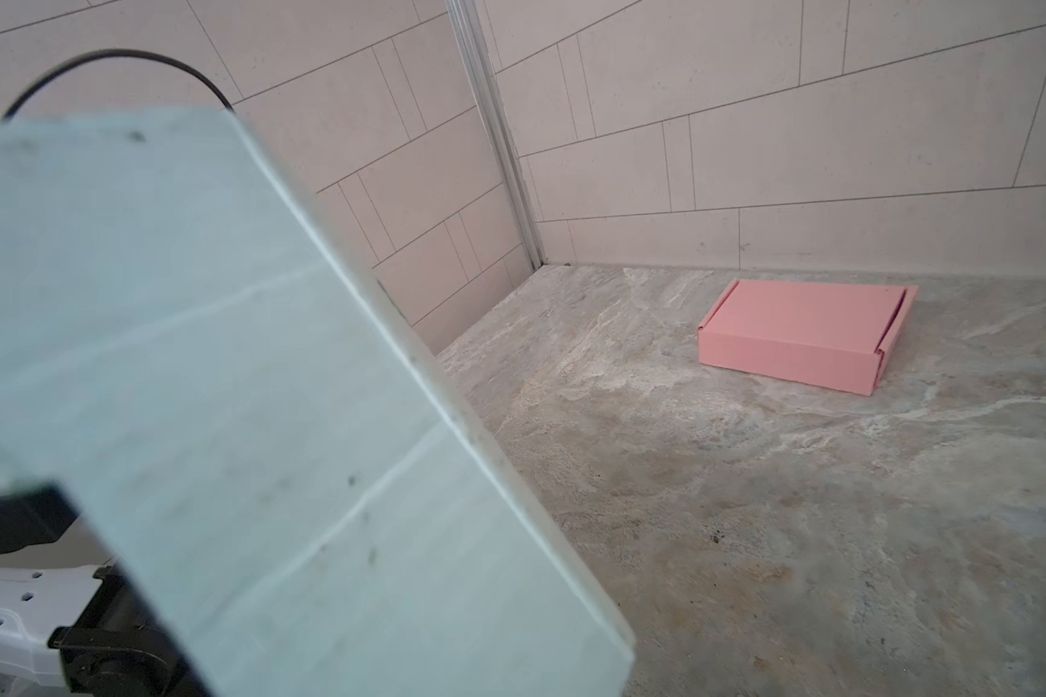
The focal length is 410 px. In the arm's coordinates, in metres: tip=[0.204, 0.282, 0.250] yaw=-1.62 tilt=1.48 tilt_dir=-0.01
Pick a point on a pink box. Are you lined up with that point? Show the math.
Pink box: at (818, 334)
Going straight down, the gripper lands: below the picture
Gap right in the picture ≈ 0.270 m
Gap up in the picture ≈ 0.293 m
Picture right, in the arm's axes = (cos(yaw), sin(yaw)) = (cos(-1.62), sin(-1.62)) = (-0.049, -0.999)
Picture up, in the arm's axes = (-sin(yaw), cos(yaw)) = (0.999, -0.049)
Move = gap right · picture right + gap up · picture up = 0.270 · (-0.049, -0.999) + 0.293 · (0.999, -0.049) = (0.279, -0.284) m
New position = tip + move = (0.204, 0.282) + (0.279, -0.284) = (0.483, -0.002) m
Distance to move = √(0.279² + (-0.284)²) = 0.398 m
Lined up (within 0.02 m)? 0.398 ≥ 0.02, so no
